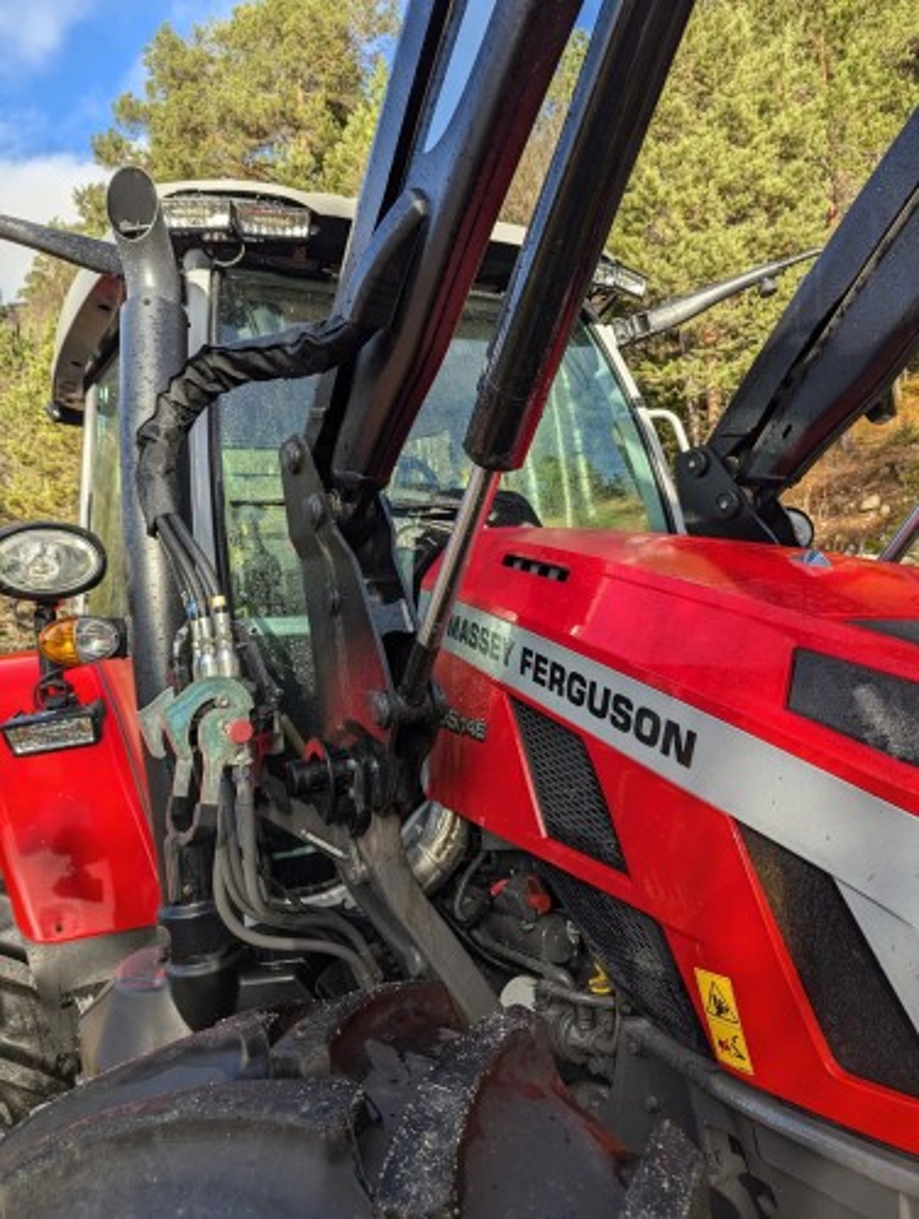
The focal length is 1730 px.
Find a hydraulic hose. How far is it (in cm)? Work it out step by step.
Position in the image: (221, 379)
Opposite edges: (138, 467), (343, 318)
Size in pixels = √((343 − 138)² + (467 − 318)²) = 253 px
Physical size ≈ 50.5 cm
Depth = focal length × physical size / size in pixels = 1730 × 50.5 / 253 = 345.3 cm
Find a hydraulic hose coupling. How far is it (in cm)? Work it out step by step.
Position in the image: (223, 638)
Opposite edges: (218, 597), (228, 675)
Size in pixels = √((228 − 218)² + (675 − 597)²) = 79 px
Physical size ≈ 15.2 cm
Depth = focal length × physical size / size in pixels = 1730 × 15.2 / 79 = 332.9 cm
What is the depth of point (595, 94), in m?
2.720
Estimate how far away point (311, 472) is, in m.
3.662
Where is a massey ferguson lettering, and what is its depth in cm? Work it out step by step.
Position in the image: (568, 685)
Opposite edges: (448, 626), (695, 751)
Size in pixels = √((695 − 448)² + (751 − 626)²) = 277 px
Physical size ≈ 52.7 cm
Depth = focal length × physical size / size in pixels = 1730 × 52.7 / 277 = 329.1 cm
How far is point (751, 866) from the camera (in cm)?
287.6
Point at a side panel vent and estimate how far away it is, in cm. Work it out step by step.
Position in the image: (631, 956)
Opposite edges: (548, 866), (710, 1056)
Size in pixels = √((710 − 548)² + (1056 − 866)²) = 250 px
Physical size ≈ 45.3 cm
Depth = focal length × physical size / size in pixels = 1730 × 45.3 / 250 = 313.5 cm
